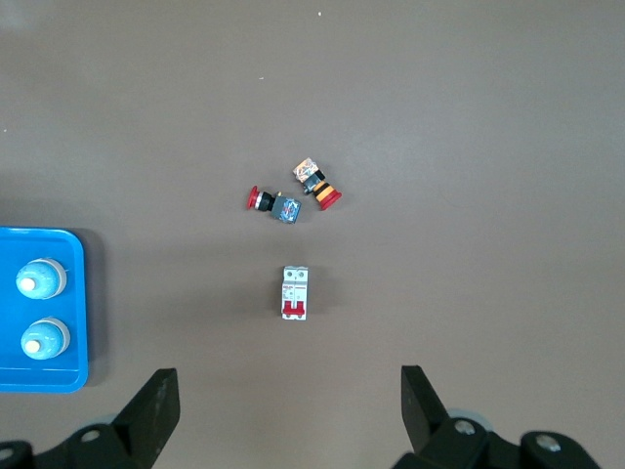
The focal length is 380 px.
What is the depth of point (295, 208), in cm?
56.6
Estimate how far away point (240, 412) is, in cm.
63.3
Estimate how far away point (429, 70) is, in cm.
56.9
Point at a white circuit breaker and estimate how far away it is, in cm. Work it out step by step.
Location: (294, 293)
Edges: (293, 320), (295, 267)
Size in the image = √((295 - 293)² + (320 - 267)²) = 53 px
Physical size ≈ 7.7 cm
Depth = focal length · physical size / size in the image = 380 · 7.7 / 53 = 55.2 cm
